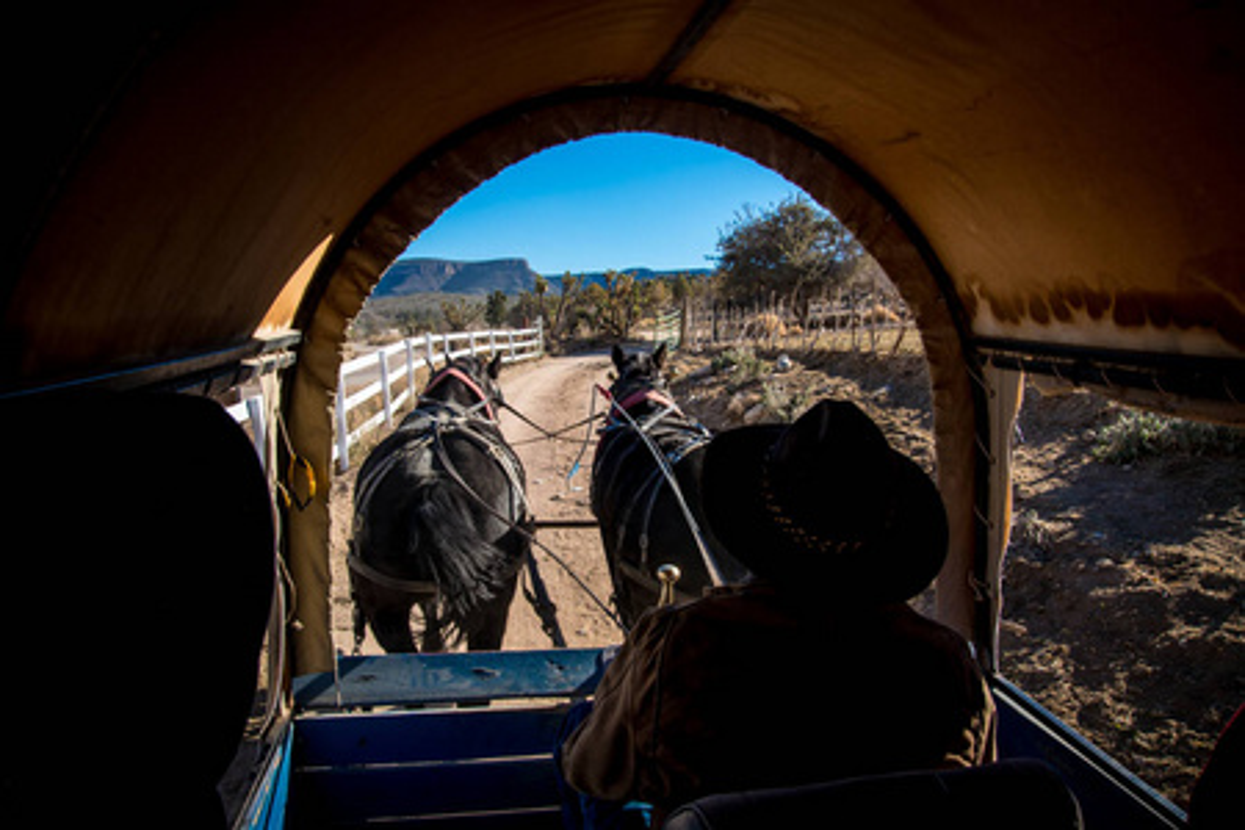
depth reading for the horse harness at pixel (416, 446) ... 2.86m
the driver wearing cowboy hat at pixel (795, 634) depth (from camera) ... 1.27m
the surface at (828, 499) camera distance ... 1.27m
